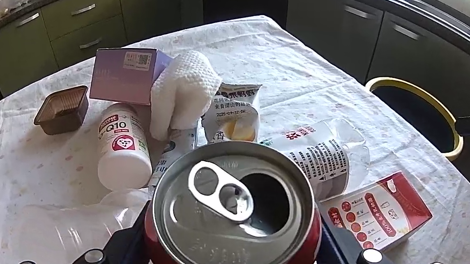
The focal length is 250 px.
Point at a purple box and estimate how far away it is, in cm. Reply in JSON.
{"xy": [128, 76], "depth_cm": 22.3}
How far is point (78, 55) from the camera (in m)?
1.216
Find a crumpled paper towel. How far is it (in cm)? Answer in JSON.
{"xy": [186, 90], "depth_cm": 20.8}
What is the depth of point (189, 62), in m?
0.221
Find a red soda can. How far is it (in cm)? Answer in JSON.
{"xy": [231, 221], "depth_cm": 8.1}
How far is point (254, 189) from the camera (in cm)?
9.2
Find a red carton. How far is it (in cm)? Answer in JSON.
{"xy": [379, 209], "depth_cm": 16.0}
